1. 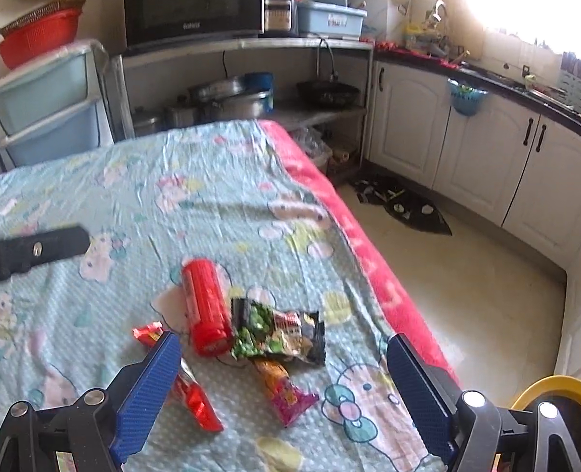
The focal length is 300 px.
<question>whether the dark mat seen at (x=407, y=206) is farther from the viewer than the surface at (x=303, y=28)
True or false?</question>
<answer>True.</answer>
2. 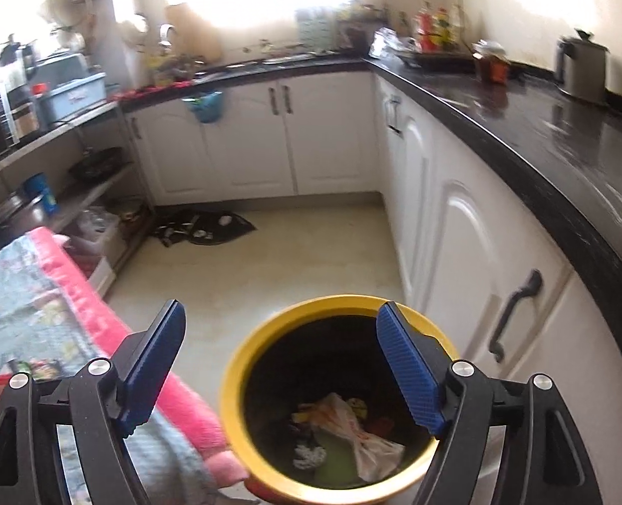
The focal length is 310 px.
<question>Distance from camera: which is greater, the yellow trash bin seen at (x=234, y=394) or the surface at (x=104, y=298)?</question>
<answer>The surface at (x=104, y=298).</answer>
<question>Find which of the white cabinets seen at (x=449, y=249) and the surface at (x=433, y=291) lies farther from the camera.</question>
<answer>The surface at (x=433, y=291).</answer>
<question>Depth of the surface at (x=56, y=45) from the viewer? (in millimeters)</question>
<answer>~950 millimetres.</answer>
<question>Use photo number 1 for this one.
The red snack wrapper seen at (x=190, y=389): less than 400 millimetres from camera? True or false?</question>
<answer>True.</answer>
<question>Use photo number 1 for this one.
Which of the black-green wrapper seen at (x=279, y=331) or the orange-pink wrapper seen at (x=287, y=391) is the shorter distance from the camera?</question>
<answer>The orange-pink wrapper.</answer>
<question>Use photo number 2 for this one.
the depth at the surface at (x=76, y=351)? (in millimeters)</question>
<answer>~295 millimetres.</answer>
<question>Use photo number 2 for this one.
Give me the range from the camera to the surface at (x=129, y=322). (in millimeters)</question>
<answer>~1047 millimetres.</answer>
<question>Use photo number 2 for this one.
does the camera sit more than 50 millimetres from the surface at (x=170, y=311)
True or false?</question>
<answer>True.</answer>
